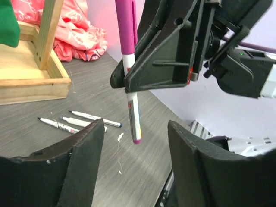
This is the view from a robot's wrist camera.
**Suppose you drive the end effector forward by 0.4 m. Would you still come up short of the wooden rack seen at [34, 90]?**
no

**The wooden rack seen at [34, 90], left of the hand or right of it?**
left

